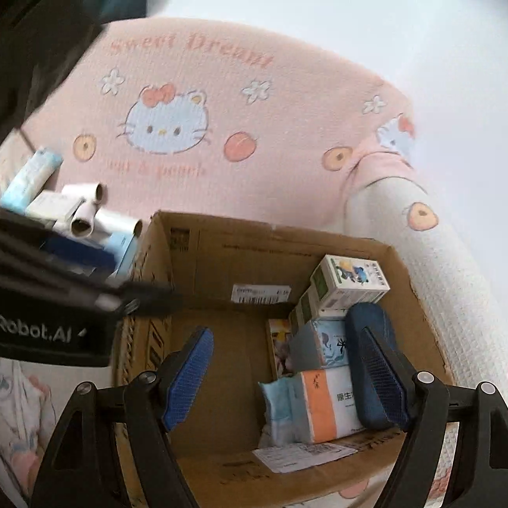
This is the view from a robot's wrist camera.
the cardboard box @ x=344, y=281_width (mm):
60
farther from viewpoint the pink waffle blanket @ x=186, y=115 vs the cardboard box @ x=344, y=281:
pink waffle blanket
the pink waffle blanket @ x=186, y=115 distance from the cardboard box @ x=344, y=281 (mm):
430
